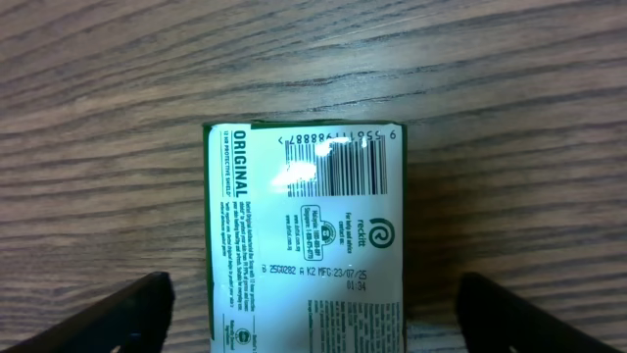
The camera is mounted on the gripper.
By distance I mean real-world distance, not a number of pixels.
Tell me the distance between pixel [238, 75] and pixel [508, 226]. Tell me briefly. Estimated: 10.2 cm.
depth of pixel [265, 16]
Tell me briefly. 10.8 cm, roughly.
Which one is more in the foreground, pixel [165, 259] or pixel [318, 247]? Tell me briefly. Pixel [318, 247].
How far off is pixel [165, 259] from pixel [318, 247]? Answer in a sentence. It comes to 7.2 cm.
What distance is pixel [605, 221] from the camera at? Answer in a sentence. The camera is 9.5 cm from pixel [605, 221].
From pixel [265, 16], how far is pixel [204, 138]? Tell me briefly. Around 5.1 cm, point to point.
